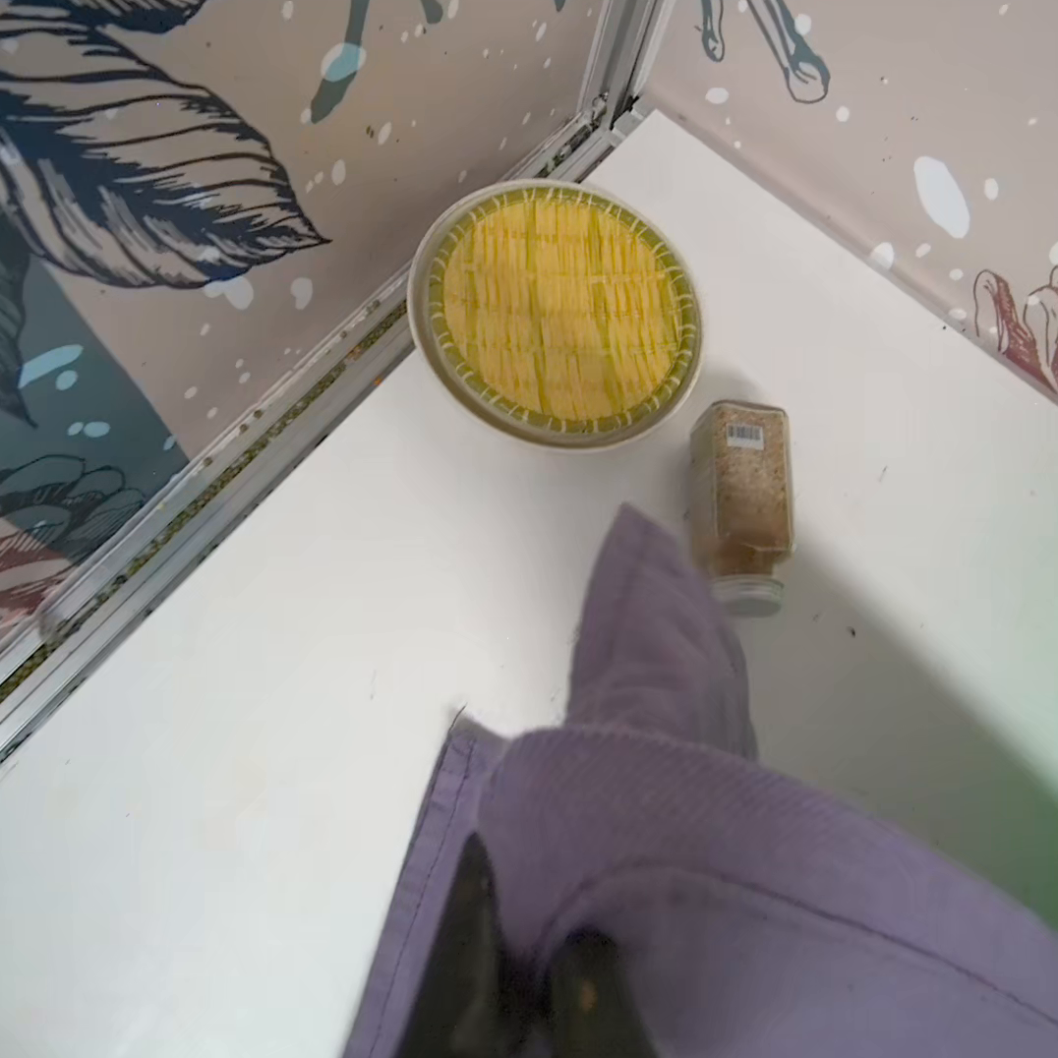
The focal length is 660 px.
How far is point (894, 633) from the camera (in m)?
0.418
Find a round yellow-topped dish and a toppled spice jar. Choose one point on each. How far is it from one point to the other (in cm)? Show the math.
Round yellow-topped dish: pixel (556, 308), depth ≈ 44.9 cm
Toppled spice jar: pixel (741, 499), depth ≈ 37.7 cm
Offset in the image plane ≈ 15.7 cm
Depth offset = 44.9 - 37.7 = 7.2 cm
Straight-line distance = sqrt(offset in the image plane^2 + depth offset^2) = sqrt(15.7^2 + 7.2^2) = 17.3 cm
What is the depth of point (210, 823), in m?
0.326
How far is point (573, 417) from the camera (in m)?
0.410
